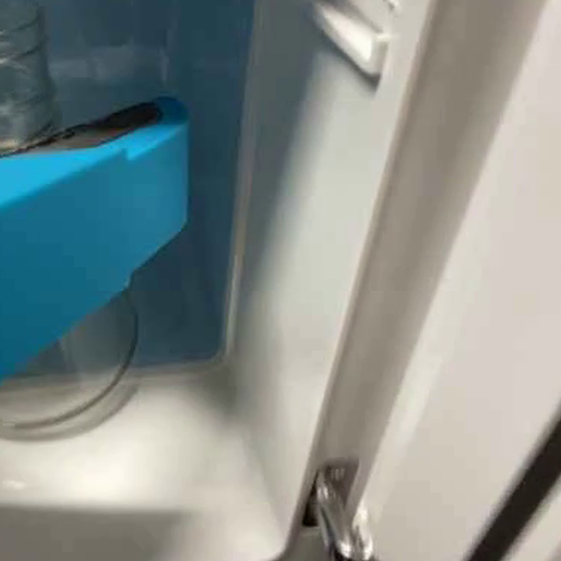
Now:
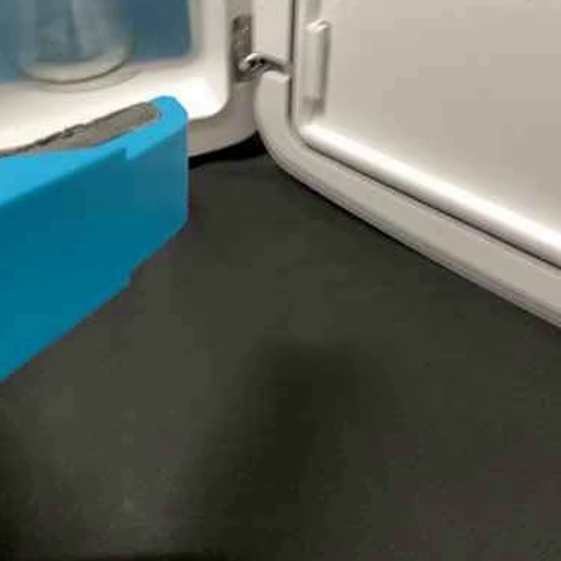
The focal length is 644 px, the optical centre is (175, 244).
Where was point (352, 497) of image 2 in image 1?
out of view
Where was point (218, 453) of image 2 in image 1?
out of view
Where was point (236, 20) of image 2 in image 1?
[331, 463]
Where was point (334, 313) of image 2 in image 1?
out of view
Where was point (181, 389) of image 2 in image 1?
out of view
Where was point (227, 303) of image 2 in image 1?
out of view
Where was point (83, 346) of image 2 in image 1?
out of view
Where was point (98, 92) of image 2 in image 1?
[63, 441]
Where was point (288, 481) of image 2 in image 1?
out of view
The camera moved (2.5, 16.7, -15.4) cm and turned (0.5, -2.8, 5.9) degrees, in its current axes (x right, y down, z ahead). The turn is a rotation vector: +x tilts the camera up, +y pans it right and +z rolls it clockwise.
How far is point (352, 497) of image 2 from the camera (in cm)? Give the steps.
Same point in image 1: out of view, so can't triangulate
Estimated depth ~ 20.4 cm
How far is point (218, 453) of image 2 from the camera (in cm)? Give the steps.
Same point in image 1: out of view, so can't triangulate
Estimated depth ~ 22.2 cm
